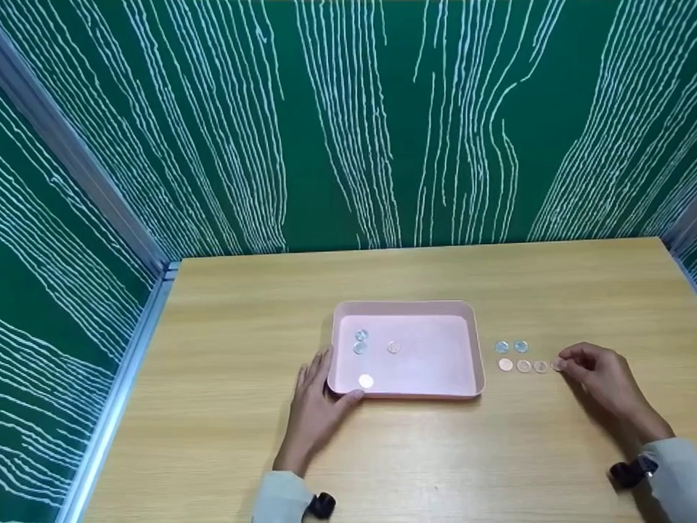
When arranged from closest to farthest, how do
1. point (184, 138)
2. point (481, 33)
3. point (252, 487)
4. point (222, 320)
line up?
point (481, 33)
point (252, 487)
point (184, 138)
point (222, 320)

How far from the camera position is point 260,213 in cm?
83.0

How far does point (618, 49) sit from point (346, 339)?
25.26 inches

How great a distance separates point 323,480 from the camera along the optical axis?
59.3 cm

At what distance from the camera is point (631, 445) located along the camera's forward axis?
1.899ft

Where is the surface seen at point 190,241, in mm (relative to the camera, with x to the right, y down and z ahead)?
(-368, -46, 910)

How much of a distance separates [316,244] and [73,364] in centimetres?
51.5

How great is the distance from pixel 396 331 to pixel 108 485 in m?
0.55

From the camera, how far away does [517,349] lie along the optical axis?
2.303ft

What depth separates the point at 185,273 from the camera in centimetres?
91.0

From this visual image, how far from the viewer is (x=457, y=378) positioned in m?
0.67

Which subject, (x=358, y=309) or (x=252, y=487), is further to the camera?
(x=358, y=309)

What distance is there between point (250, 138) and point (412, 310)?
1.439 ft

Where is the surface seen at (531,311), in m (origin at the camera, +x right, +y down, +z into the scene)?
(0.351, 0.096, 0.720)

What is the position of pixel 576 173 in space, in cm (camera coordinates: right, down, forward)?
(44.0, -16.9, 72.3)

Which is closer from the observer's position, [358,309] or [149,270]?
[358,309]

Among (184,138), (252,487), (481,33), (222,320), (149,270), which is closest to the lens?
(481,33)

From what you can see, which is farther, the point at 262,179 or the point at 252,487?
the point at 262,179

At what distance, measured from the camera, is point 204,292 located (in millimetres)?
857

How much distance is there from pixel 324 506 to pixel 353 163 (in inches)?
22.22

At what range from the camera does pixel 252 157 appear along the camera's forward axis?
0.72 m

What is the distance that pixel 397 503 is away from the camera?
563 millimetres

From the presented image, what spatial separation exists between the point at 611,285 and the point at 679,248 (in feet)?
0.80
